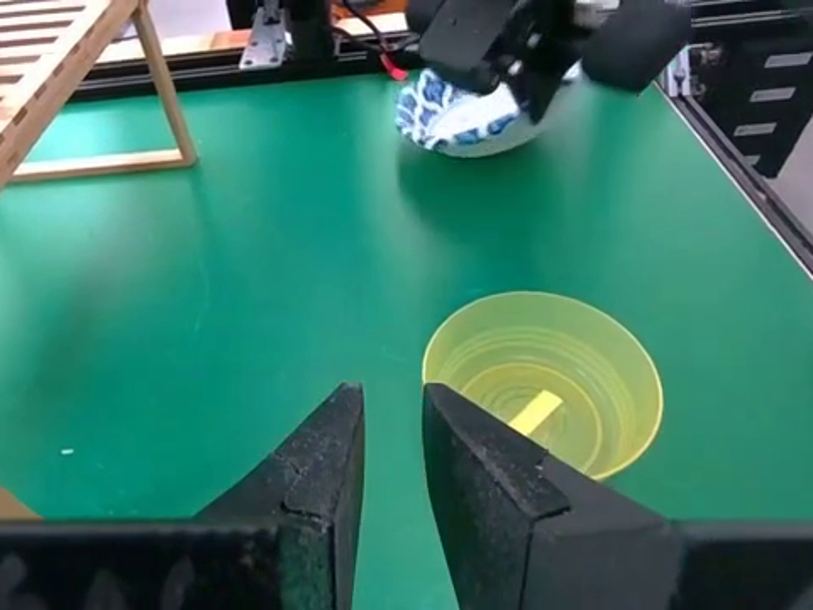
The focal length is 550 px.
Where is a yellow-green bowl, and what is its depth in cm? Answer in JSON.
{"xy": [539, 358], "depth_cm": 33.5}
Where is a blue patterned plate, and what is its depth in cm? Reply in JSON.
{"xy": [461, 124], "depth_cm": 48.1}
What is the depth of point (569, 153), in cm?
51.7
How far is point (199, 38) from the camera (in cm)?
77.7
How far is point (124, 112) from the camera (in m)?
0.656
